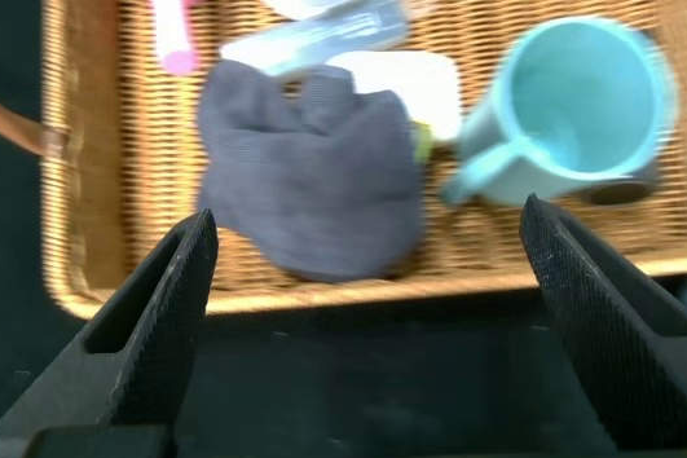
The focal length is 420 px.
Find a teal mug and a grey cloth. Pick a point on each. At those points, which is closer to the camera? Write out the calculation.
Teal mug: pixel (568, 127), depth ≈ 25.7 cm
Grey cloth: pixel (312, 180), depth ≈ 20.8 cm
Compare the depths: 20.8 < 25.7
Closer to the camera: grey cloth
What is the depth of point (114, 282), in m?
0.252
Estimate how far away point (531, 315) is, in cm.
27.9
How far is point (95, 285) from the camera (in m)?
0.231
